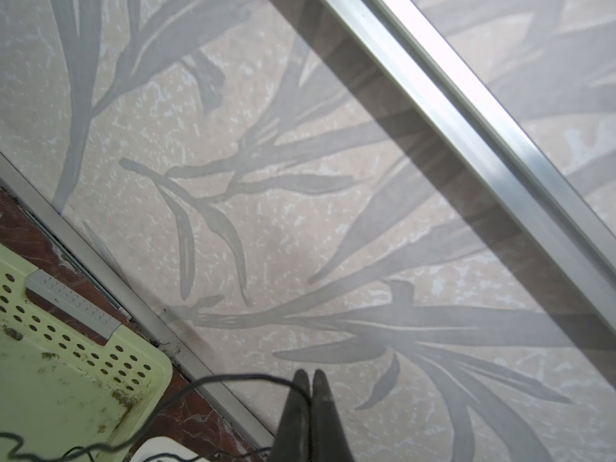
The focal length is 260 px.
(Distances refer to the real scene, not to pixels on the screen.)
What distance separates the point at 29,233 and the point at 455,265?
18.22 inches

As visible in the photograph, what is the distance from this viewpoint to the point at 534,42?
160 millimetres

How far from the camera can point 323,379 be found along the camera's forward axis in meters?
0.089

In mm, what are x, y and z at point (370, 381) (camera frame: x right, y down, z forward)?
(71, 159, 291)

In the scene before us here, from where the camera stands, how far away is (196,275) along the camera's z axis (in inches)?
12.60

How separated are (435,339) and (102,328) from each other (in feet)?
1.013

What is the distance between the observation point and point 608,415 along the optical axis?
22.0 cm

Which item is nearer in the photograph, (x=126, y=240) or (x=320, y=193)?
(x=320, y=193)

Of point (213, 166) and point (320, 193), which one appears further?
point (213, 166)

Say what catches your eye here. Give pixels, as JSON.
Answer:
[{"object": "dark cable", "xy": [246, 375]}]

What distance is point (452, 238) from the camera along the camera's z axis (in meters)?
0.213

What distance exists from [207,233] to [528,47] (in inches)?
11.93

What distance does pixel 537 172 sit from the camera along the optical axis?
5.87 inches

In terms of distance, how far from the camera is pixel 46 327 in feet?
0.788

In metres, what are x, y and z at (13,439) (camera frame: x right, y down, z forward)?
(-0.243, 0.161, 0.212)

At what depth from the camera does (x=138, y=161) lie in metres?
0.289

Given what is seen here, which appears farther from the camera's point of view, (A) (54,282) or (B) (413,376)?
(B) (413,376)

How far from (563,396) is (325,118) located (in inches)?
12.06
